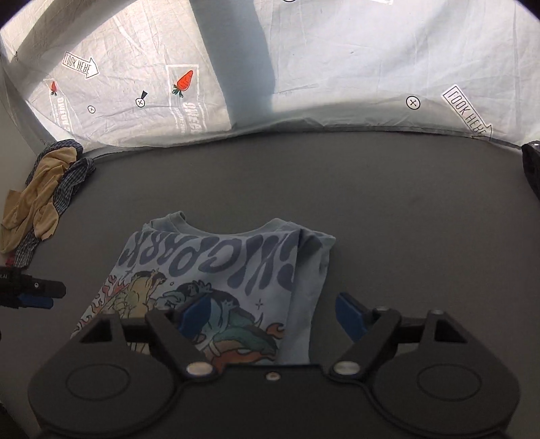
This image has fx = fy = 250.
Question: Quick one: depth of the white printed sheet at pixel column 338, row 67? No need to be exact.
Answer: 35cm.

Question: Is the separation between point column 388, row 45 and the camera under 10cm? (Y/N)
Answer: N.

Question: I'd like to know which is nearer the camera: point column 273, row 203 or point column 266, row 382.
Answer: Point column 266, row 382.

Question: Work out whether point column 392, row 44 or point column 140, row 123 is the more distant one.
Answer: Point column 140, row 123.

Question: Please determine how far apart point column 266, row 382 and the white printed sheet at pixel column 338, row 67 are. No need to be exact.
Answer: 45cm.

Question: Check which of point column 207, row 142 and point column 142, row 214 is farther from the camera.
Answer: Point column 207, row 142.

